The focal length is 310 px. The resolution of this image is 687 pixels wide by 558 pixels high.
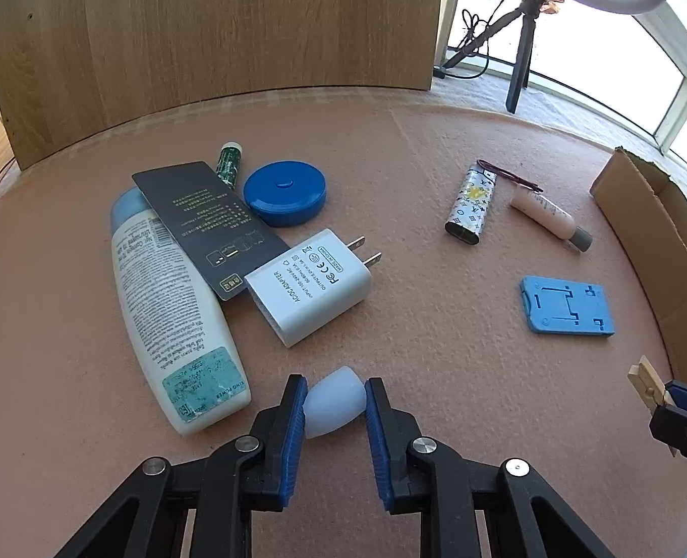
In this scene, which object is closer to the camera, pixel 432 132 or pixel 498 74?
pixel 432 132

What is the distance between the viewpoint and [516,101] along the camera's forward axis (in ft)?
1.02

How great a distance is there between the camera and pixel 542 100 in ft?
1.28

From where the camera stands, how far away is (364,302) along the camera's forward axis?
0.15m

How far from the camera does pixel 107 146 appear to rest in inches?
9.19

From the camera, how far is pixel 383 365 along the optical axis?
5.39 inches

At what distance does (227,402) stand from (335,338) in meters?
0.06

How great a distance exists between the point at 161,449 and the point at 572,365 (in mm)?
221

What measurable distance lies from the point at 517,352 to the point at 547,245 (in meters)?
0.09

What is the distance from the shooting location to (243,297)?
150 millimetres

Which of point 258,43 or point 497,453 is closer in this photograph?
point 497,453

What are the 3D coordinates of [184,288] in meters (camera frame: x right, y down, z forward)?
(-0.070, 0.003, 0.125)

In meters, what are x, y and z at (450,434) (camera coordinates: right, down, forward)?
(0.049, 0.069, 0.120)

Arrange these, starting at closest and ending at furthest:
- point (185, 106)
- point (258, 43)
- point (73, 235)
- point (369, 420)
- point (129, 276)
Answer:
point (369, 420) → point (129, 276) → point (73, 235) → point (258, 43) → point (185, 106)

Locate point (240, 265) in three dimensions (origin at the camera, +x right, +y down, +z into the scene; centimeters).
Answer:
(-5.0, -0.7, 14.7)

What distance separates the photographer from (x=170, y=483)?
2.30 inches

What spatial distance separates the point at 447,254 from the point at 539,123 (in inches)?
12.38

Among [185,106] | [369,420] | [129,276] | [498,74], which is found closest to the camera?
[369,420]

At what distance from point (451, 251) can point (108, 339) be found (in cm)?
20.2

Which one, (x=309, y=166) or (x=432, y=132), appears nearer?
(x=309, y=166)

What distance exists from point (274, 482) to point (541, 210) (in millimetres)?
226

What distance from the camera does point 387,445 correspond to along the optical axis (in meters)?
0.08

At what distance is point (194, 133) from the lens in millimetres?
235
